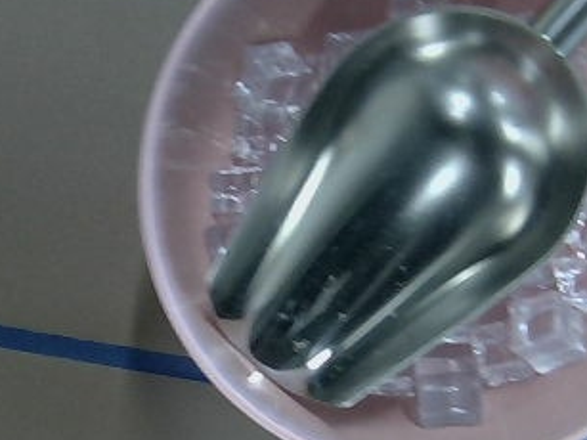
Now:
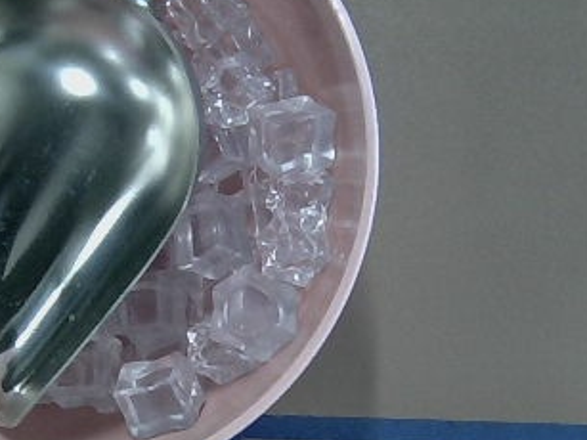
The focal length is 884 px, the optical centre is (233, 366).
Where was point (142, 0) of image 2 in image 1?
[561, 50]
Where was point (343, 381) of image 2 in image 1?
hidden
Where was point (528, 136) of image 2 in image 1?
out of view
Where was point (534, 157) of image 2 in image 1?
out of view
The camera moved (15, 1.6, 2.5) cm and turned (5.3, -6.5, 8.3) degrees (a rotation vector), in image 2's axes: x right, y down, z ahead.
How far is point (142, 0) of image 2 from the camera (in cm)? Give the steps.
Match in image 1: (561, 50)
Lens distortion: small
Without the rotation = (561, 50) rotated by (-5.3, 6.5, -8.3) degrees = (623, 76)
Shift in x = 623 - 142 = 481 px
Pixels from centre = 623 - 233 = 390 px
Depth = (focal length * move right - pixels from centre * move ahead) / shift = (884 * 15 - 390 * 2.5) / 481 = (13260 - 975) / 481 = 12285 / 481 = 25.5 cm
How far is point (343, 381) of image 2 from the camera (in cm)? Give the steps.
Match in image 1: hidden, so can't triangulate
Estimated depth: about 35.0 cm
